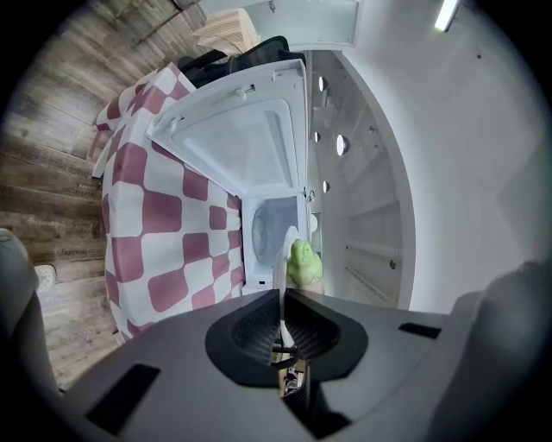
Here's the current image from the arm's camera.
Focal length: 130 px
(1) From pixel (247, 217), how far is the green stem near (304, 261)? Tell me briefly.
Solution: It comes to 40.0 cm.
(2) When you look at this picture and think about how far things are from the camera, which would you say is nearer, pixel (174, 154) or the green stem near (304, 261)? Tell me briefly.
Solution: The green stem near (304, 261) is closer to the camera.
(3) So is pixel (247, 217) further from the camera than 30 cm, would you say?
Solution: yes
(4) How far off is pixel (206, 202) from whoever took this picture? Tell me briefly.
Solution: Looks like 31.4 cm.
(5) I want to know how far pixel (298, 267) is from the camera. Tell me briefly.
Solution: 10.6 cm or so.
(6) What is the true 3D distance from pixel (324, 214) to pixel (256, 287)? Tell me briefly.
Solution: Around 540.0 cm, point to point.
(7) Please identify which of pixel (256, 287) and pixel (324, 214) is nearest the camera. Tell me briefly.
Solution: Pixel (256, 287) is nearer the lens.
